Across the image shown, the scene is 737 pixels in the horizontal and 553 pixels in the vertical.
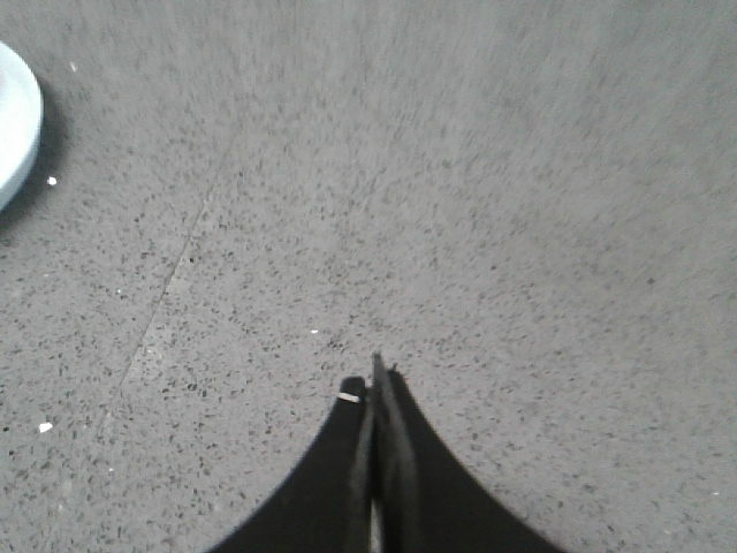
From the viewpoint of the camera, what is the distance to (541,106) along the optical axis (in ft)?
1.23

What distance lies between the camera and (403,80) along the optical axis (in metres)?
0.38

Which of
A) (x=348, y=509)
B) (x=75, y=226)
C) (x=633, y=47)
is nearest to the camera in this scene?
(x=348, y=509)

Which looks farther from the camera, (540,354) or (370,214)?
(370,214)

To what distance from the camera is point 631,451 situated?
0.24 m

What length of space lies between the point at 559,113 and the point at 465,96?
0.203 ft

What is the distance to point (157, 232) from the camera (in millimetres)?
286

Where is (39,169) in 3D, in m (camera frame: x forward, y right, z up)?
(0.302, -0.172, 0.049)

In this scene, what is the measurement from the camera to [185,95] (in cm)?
34.7

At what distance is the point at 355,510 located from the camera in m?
0.07

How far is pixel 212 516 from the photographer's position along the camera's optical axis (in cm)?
21.2

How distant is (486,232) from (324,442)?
0.776ft

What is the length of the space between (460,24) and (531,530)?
41.4cm

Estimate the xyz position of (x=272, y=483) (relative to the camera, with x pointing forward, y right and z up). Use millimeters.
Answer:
(221, -36, -85)

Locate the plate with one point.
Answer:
[14, 128]

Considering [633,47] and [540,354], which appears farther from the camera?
[633,47]

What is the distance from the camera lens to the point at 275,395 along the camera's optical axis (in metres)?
0.24

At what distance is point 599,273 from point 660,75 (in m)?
0.20
